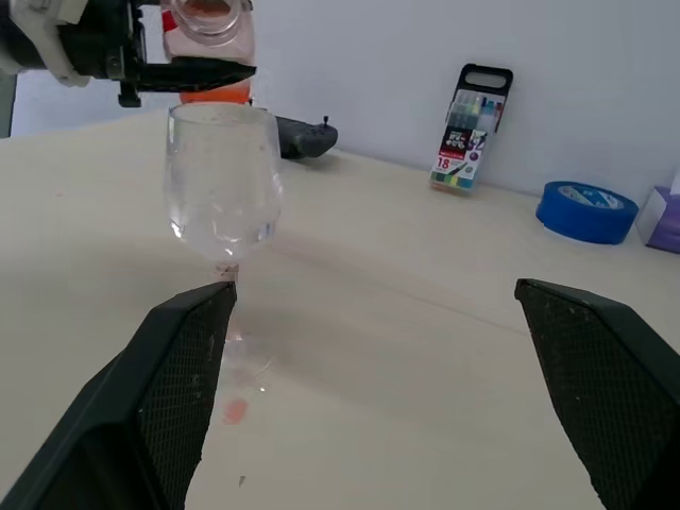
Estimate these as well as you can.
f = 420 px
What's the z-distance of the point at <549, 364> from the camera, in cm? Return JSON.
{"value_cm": 9.0}
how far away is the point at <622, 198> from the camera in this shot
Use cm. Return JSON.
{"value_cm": 59.2}
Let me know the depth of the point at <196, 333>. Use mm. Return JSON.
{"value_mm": 78}
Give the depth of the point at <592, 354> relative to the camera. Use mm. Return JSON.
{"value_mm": 75}
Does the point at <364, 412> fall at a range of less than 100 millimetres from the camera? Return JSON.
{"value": false}
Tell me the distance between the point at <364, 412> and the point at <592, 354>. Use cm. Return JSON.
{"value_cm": 21.8}
